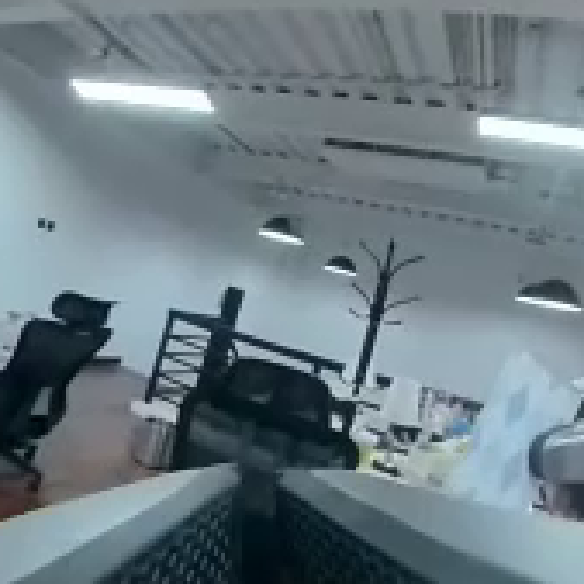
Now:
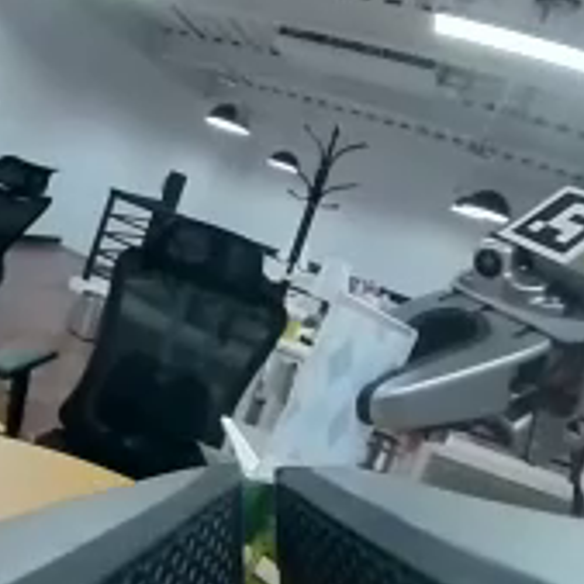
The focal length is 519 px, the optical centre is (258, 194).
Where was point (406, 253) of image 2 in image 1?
[477, 357]
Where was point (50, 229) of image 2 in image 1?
[110, 352]
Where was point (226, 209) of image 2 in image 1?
[286, 322]
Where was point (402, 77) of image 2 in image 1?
[452, 176]
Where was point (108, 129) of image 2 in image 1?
[164, 249]
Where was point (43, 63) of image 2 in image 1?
[98, 189]
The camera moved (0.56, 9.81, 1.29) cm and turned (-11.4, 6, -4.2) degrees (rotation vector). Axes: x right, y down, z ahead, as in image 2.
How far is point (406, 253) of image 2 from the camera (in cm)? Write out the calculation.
In image 1: (477, 357)
Lens distortion: too large to triangulate
Depth by eye ~ 511.6 cm
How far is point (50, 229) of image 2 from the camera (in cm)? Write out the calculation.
In image 1: (110, 352)
Lens distortion: too large to triangulate
Depth by eye ~ 558.9 cm
